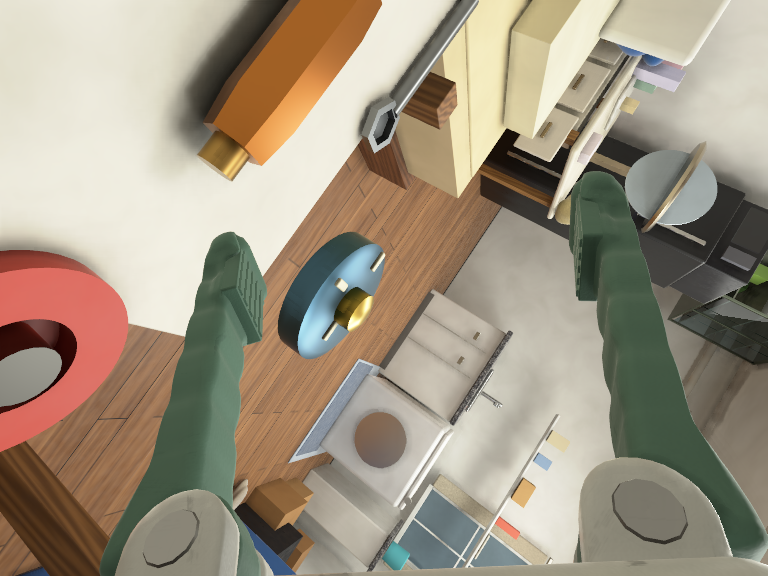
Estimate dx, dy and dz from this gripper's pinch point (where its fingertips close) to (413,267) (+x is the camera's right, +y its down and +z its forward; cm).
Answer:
(23.1, -14.7, 333.8)

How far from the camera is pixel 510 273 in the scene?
498.2 centimetres

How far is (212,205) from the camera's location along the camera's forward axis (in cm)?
30.4

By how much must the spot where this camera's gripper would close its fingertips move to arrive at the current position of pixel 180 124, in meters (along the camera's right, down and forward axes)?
(-0.127, -0.075, 0.075)

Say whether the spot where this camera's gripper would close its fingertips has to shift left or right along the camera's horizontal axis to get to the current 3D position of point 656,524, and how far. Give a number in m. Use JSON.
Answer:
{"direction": "right", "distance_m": 0.029}

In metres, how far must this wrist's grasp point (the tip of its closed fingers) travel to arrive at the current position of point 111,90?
0.165

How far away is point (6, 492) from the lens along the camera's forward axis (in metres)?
0.598

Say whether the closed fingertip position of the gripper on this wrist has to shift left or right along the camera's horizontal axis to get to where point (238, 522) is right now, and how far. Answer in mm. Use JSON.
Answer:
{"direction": "left", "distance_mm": 38}

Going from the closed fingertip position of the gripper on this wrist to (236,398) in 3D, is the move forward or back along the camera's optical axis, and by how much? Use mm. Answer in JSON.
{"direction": "back", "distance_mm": 50}

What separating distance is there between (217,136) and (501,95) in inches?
61.10

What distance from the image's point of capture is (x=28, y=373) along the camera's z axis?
224mm

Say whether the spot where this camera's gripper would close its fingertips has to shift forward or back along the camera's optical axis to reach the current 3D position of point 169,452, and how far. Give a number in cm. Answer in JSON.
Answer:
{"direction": "back", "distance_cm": 8.2}

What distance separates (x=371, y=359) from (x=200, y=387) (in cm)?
388.1

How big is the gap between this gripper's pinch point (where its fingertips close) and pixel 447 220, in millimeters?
3514

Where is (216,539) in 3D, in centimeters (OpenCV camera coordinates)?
(-2.8, 4.2, 7.2)

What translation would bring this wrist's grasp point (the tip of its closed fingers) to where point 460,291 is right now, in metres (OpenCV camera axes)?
(0.884, 0.061, 4.875)

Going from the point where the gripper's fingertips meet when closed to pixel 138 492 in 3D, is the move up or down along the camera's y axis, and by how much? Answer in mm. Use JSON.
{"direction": "down", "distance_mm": 61}

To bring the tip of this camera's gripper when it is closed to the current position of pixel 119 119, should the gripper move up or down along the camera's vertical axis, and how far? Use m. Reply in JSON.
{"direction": "up", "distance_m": 0.066}

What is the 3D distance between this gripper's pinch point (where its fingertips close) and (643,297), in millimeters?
92

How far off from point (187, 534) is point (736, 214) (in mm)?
3804
